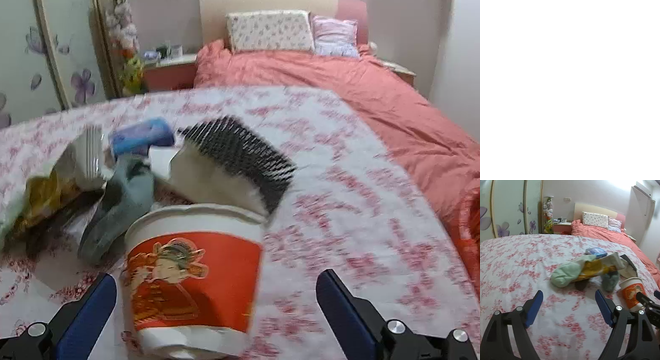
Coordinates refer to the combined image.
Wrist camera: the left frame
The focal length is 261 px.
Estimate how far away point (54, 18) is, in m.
1.069
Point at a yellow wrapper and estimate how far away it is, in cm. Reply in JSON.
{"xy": [45, 199], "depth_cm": 17.5}
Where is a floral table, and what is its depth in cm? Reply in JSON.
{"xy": [341, 223], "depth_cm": 19.6}
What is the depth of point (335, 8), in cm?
158.0
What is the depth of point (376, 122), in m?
0.881
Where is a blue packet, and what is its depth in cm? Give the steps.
Position in the image: (142, 136)
Edge pixels: (109, 149), (172, 129)
Size in the image = sqrt((172 - 109)^2 + (149 - 129)^2) = 66 px
Actual size ≈ 7.3 cm
Depth = focal length * actual size / size in the image = 261 * 7.3 / 66 = 28.9 cm
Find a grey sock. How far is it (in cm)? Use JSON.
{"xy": [123, 207], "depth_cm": 17.7}
